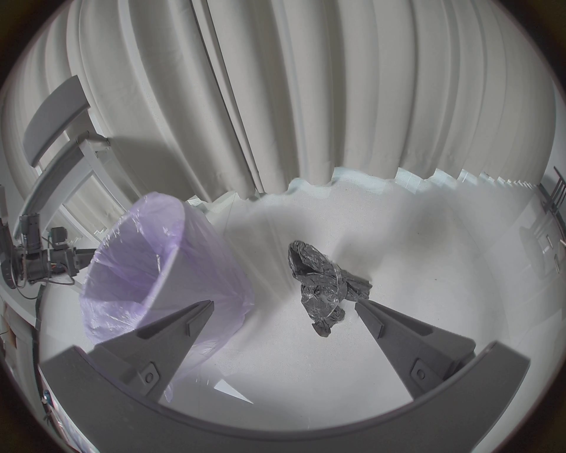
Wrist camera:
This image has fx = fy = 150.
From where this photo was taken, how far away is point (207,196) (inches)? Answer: Roughly 20.5 in.
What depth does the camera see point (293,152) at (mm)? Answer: Depth: 448 mm.
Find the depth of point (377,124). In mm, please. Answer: That's 345 mm.
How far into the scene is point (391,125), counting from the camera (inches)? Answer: Roughly 12.7 in.
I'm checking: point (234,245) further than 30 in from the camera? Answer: no
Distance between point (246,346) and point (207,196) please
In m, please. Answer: I get 0.485 m.
